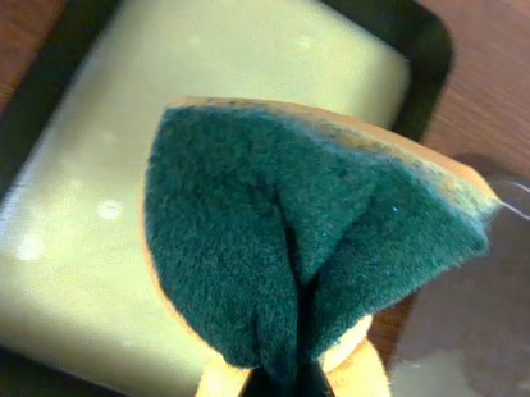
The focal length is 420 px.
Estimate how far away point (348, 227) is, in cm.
8.7
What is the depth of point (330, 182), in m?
0.09
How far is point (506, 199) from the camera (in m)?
0.29
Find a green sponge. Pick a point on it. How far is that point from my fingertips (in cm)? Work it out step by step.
Where the fingertips would meet: pixel (286, 378), depth ~ 9.5 cm
Green sponge: pixel (302, 226), depth ~ 8.6 cm
Forward = object depth - fingertip depth = 8.6 - 9.5 = -0.9 cm
Right of the fingertips ~ 0.3 cm
Down from the fingertips ~ -3.5 cm
Total distance = sqrt(forward**2 + right**2 + down**2) = sqrt((-0.9)**2 + 0.3**2 + (-3.5)**2) = 3.6 cm
